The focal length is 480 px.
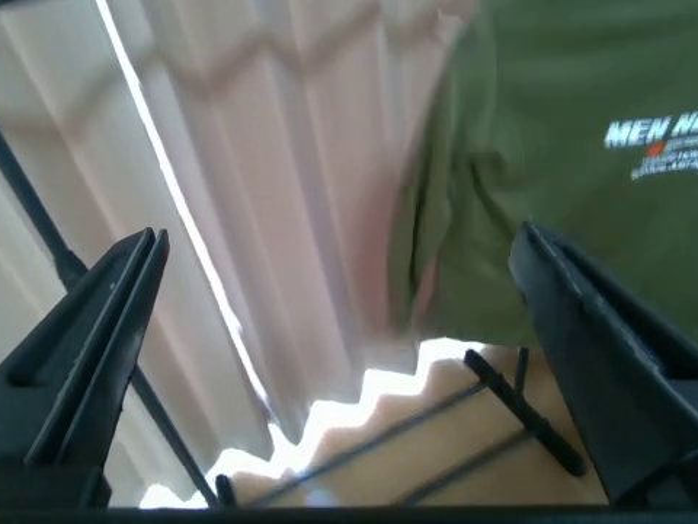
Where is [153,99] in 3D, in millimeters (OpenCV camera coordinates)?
(-259, -214, 597)

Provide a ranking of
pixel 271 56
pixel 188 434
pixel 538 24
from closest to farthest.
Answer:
pixel 538 24 < pixel 271 56 < pixel 188 434

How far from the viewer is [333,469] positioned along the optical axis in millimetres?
1132

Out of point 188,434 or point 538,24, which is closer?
point 538,24

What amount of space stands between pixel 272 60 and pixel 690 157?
0.506m

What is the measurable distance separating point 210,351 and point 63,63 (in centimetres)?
56.8

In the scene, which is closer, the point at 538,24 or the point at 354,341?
the point at 538,24

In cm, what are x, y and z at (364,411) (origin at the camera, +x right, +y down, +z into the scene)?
(3.3, 38.8, 123.4)

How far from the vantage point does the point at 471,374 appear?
128.7cm

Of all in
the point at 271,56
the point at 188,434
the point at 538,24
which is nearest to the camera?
the point at 538,24

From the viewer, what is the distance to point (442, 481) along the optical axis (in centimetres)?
108.9

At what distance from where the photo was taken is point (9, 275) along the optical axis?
677mm

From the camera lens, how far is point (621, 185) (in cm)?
54.7

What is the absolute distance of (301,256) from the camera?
0.883 m

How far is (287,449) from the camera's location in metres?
1.169

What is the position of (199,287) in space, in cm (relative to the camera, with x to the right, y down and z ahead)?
(-26.4, 4.5, 80.5)

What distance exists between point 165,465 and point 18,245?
619 mm

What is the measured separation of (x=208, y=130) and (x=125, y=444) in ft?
2.328

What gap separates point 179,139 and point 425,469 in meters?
0.908

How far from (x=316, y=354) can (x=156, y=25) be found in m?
0.738

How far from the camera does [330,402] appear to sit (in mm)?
1206

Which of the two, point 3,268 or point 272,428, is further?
point 272,428

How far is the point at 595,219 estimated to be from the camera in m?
0.574
